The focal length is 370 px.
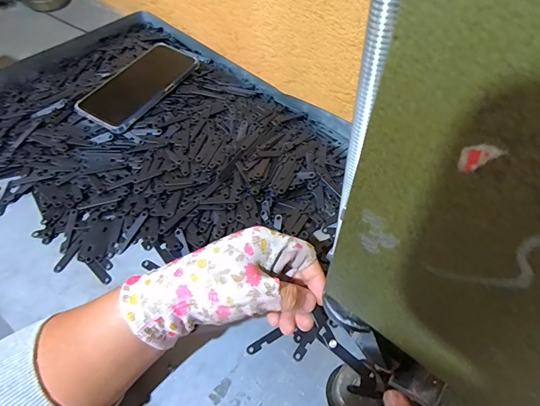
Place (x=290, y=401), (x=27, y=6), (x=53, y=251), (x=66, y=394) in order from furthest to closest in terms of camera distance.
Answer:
(x=27, y=6)
(x=53, y=251)
(x=290, y=401)
(x=66, y=394)

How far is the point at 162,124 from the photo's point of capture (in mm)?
489

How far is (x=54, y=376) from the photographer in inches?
10.60

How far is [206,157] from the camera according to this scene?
1.492 feet

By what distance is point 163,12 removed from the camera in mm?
1902

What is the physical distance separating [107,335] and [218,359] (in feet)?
0.35

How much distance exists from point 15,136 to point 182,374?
36.7cm

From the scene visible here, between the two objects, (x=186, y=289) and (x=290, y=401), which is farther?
(x=290, y=401)

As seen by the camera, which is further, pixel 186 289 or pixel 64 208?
pixel 64 208

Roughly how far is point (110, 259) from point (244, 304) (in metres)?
0.20

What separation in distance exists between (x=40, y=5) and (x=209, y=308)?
2.60 m

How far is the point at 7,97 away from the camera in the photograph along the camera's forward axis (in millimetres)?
530

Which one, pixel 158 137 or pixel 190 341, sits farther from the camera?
pixel 158 137

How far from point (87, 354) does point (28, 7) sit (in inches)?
101.57

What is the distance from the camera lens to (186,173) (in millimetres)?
444

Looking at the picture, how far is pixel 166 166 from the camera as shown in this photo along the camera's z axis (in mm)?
451

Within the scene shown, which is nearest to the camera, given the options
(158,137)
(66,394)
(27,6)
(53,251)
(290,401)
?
(66,394)

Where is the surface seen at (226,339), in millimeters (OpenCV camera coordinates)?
(-39, 125, 354)

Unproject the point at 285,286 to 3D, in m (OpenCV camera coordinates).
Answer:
(0.013, 0.062, 0.283)

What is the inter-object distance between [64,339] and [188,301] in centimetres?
8.7

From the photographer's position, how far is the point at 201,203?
42.5 centimetres

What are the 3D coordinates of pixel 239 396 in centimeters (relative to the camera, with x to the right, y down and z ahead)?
(-2.5, 16.3, 32.9)

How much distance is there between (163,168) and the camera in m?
0.45
